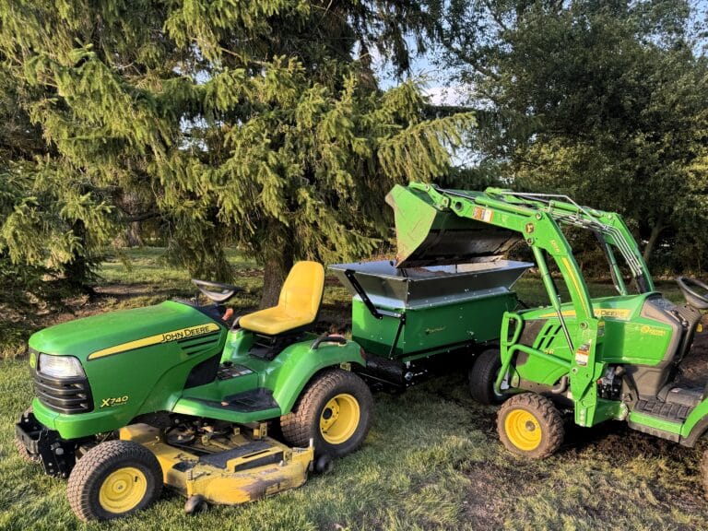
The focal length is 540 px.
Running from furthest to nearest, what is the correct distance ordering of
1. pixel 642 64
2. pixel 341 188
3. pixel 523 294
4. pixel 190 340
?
pixel 523 294, pixel 642 64, pixel 341 188, pixel 190 340

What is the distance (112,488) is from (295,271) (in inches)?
84.6

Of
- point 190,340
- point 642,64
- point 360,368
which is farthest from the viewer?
point 642,64

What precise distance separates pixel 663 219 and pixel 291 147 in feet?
31.1

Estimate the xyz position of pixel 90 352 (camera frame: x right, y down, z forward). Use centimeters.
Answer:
(-145, 48, 296)

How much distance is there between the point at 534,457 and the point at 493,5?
1188 centimetres

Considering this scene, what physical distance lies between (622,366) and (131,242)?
28.0 ft

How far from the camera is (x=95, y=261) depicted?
25.2 feet

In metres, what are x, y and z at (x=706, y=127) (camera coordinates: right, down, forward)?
(6.22, -2.43, 9.47)

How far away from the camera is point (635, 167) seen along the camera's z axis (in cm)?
977

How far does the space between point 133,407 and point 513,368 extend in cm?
293

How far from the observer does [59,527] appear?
2.81m

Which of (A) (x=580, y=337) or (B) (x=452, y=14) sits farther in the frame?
(B) (x=452, y=14)

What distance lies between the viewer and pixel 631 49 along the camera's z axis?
9.71m

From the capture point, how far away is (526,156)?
12312 mm

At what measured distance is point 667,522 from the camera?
3.09 metres

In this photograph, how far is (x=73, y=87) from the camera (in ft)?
17.2

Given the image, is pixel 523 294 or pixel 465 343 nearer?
pixel 465 343

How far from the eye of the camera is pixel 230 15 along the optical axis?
6.01m

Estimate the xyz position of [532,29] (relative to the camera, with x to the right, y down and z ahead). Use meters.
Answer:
(3.51, -4.63, 10.55)

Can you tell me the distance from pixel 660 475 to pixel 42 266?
6.82m

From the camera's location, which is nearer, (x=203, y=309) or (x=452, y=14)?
(x=203, y=309)

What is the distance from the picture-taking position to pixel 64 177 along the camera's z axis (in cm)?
589
